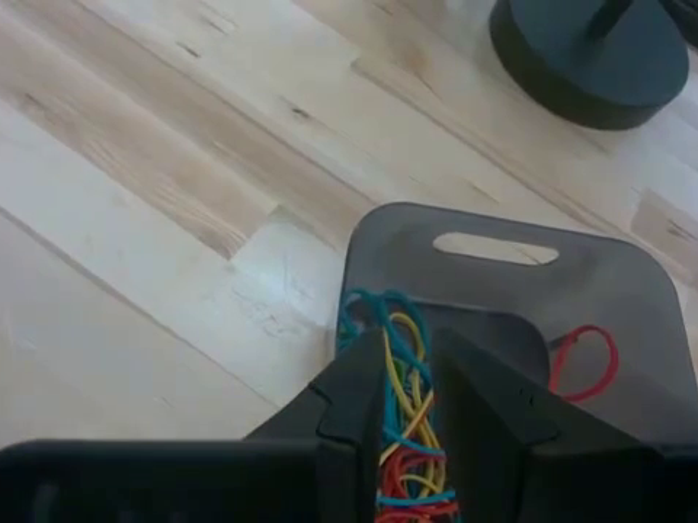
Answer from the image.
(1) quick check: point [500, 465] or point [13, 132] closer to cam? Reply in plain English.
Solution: Point [500, 465] is in front.
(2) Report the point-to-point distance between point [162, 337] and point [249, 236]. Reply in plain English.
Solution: Approximately 67 mm.
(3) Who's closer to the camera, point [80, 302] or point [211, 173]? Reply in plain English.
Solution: Point [80, 302] is the nearer one.
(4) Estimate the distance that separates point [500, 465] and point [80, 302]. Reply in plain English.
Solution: 217 mm
